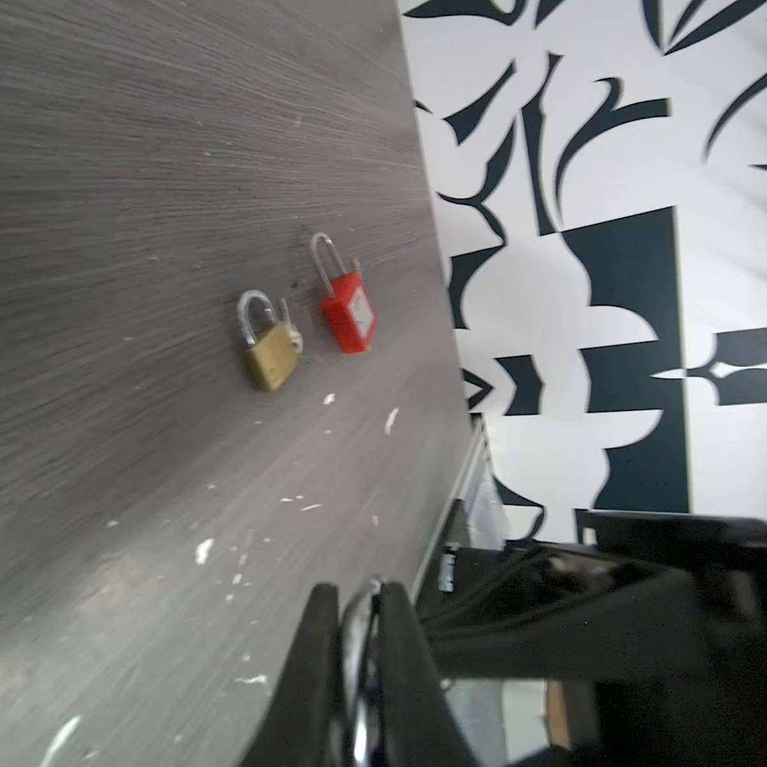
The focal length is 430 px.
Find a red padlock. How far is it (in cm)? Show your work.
Pixel: (348, 307)
Edge pixels: (319, 232), (362, 351)
Size in pixels = √((362 − 319)² + (351 − 232)²) = 127 px
Physical size ≈ 9.2 cm
Distance = focal length × physical size / size in pixels = 430 × 9.2 / 127 = 31.1 cm
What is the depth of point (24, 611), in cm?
13.9
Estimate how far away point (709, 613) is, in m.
0.100
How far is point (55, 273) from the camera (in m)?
0.157
